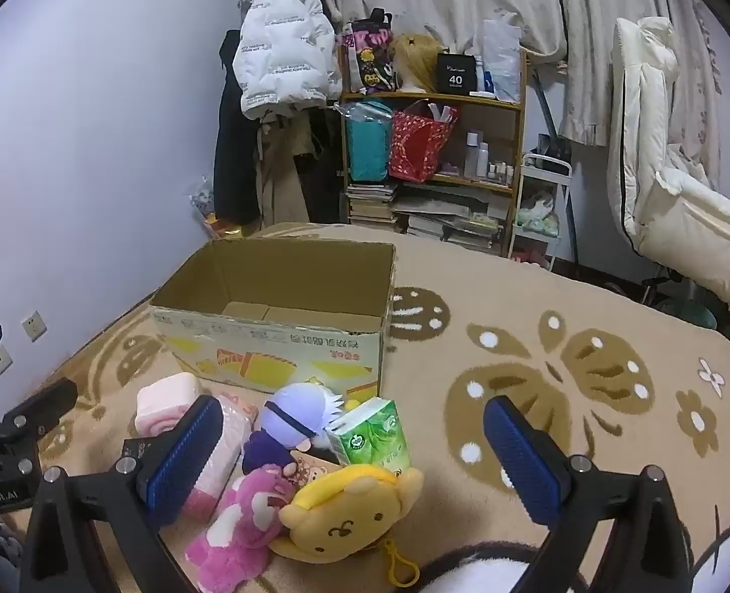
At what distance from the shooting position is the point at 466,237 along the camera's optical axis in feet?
3.997

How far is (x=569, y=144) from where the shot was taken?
824 millimetres

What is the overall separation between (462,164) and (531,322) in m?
0.964

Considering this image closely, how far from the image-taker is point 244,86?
2.508ft

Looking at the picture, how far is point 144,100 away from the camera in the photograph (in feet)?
2.636

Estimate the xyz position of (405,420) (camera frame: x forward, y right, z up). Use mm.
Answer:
(290, 41, -122)

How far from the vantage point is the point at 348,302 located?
1.324 ft

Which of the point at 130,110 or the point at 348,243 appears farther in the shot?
the point at 130,110

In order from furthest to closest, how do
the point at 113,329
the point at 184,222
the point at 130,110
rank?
the point at 184,222 > the point at 130,110 > the point at 113,329

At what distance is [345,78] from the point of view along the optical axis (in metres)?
0.985

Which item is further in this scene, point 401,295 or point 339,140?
point 339,140

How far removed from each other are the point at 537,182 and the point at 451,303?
3.241ft

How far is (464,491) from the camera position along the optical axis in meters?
0.226

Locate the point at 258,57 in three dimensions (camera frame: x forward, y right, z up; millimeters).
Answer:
(733, -331, 771)

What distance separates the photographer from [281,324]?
0.803ft

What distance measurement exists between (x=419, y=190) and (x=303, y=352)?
1121 mm

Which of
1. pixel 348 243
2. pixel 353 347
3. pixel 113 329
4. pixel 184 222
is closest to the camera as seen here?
pixel 353 347

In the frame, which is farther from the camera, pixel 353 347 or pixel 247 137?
pixel 247 137

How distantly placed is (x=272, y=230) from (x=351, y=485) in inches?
26.14

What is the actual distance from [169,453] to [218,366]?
0.263m

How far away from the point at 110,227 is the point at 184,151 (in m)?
0.448

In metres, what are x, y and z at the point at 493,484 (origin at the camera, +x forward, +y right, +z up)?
(0.227, 0.118, -0.169)

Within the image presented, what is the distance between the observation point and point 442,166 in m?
1.152
